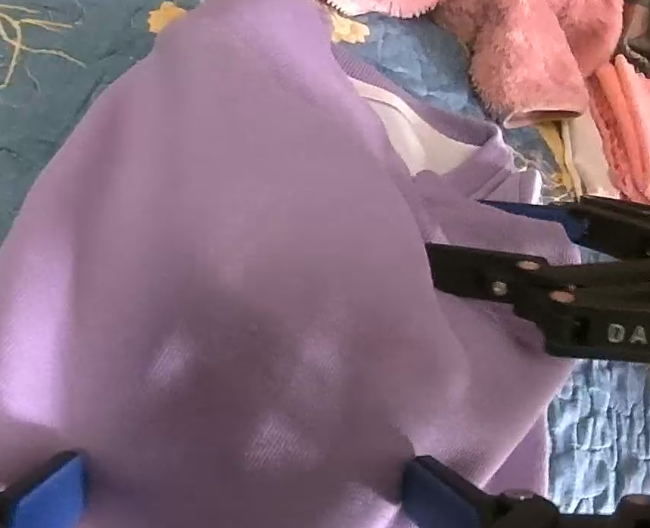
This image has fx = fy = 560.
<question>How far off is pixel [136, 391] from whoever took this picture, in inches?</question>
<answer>5.3in.</answer>
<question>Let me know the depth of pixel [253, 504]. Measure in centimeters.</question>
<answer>13.6cm.</answer>
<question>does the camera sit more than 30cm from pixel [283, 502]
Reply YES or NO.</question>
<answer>NO.</answer>
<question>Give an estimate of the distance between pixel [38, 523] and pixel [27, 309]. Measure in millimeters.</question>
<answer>58mm.</answer>
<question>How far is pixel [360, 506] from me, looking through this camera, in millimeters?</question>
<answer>141mm.</answer>
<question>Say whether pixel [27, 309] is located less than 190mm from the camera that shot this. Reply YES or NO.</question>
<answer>YES.</answer>
